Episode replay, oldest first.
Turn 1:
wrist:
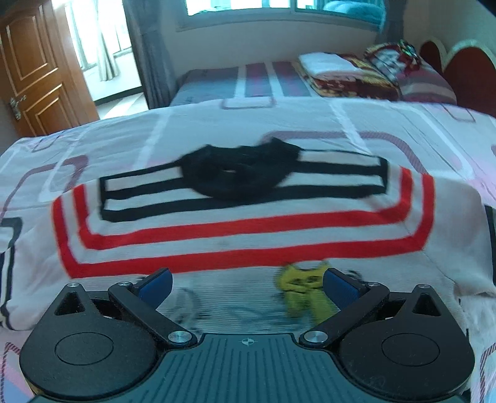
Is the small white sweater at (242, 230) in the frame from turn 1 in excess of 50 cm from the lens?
No.
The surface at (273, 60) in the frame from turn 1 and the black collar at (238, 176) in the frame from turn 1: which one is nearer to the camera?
The black collar at (238, 176) in the frame from turn 1.
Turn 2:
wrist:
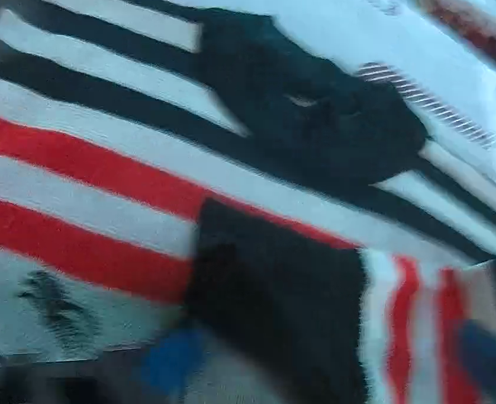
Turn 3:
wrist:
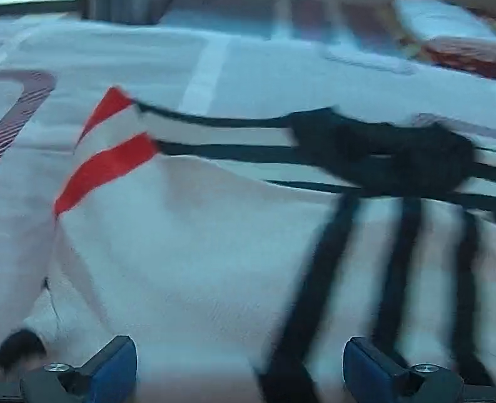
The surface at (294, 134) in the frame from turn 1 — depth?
34.0 cm.
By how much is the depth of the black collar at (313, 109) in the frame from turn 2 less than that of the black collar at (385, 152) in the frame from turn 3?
9.8 cm.
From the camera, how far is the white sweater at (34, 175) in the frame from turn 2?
14.7 cm.
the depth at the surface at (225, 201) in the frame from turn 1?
25.5 cm.
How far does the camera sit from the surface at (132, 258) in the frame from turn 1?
21.3 cm.
